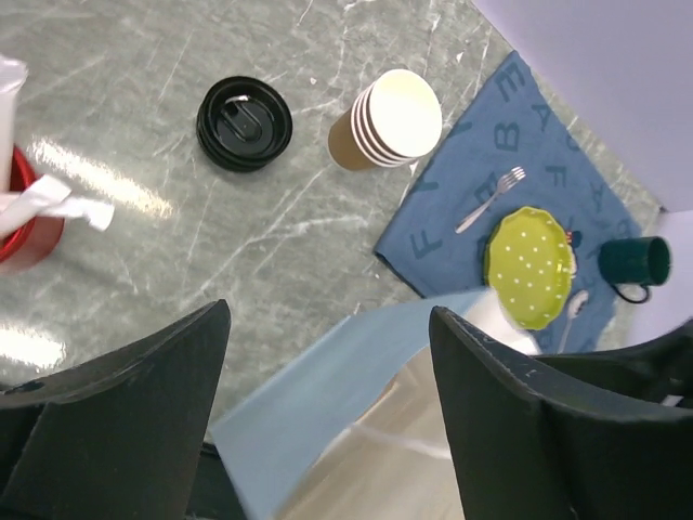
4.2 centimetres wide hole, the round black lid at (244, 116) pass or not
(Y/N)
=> N
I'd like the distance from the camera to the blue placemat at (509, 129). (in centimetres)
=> Roughly 67.0 centimetres
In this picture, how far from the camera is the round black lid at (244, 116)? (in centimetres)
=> Roughly 43.3 centimetres
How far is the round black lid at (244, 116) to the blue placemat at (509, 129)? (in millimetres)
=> Roughly 440 millimetres
